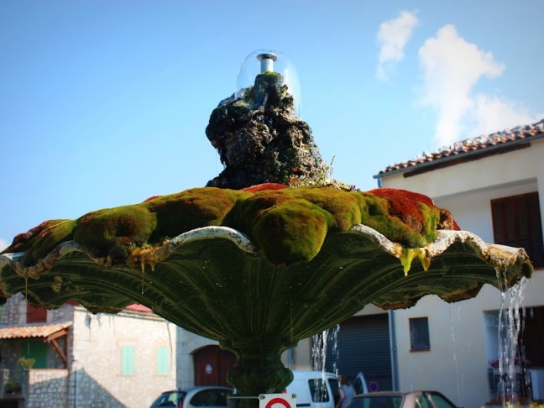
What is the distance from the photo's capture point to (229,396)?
24.0ft

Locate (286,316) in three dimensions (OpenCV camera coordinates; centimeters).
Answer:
(15, 119, 729)

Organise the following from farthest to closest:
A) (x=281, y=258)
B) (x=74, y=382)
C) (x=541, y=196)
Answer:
(x=74, y=382), (x=541, y=196), (x=281, y=258)

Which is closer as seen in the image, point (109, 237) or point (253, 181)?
point (109, 237)

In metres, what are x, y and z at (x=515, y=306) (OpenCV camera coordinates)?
(6.50, 2.74, 18.54)

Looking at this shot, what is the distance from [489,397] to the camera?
699 inches

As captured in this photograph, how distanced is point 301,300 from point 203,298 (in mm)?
1015

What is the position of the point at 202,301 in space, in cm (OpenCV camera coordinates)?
(-73, 103, 726)

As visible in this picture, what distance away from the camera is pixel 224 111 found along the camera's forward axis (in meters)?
8.16

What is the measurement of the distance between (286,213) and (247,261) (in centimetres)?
113

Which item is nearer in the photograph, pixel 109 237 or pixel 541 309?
pixel 109 237

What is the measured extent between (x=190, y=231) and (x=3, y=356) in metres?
28.0

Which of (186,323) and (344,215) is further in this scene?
(186,323)

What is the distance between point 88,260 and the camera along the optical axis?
21.2 ft

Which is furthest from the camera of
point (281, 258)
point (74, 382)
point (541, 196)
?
point (74, 382)

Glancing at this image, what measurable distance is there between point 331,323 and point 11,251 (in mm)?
3593

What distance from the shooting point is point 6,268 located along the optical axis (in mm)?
6882

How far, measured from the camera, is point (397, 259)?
6899 mm

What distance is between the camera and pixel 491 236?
19.4 metres

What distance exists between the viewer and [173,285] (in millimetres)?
7131

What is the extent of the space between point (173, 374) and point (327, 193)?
1129 inches

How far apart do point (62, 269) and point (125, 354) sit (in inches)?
963

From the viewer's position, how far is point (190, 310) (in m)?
7.46
